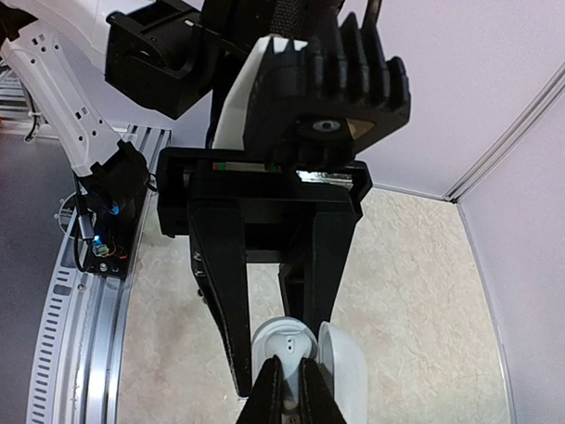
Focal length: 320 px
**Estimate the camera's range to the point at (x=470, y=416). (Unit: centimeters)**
42.7cm

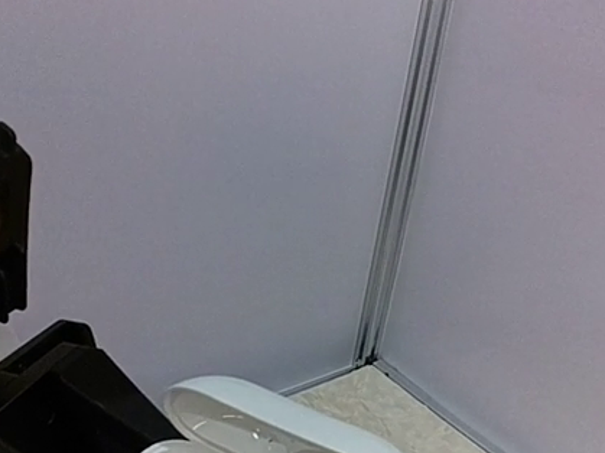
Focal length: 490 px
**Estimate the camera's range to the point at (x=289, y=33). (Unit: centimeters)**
54.8cm

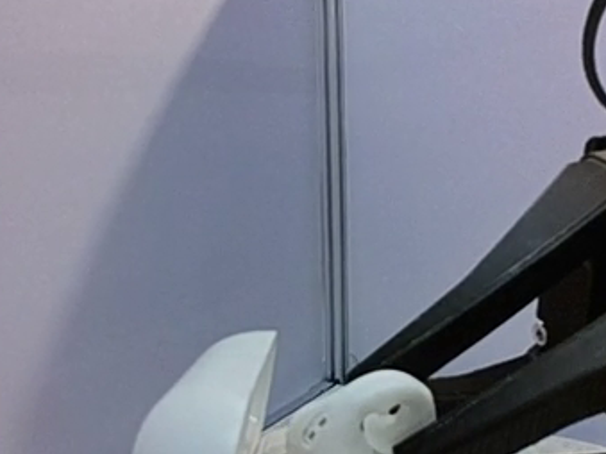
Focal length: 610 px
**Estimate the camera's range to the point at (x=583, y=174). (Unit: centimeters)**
13.3cm

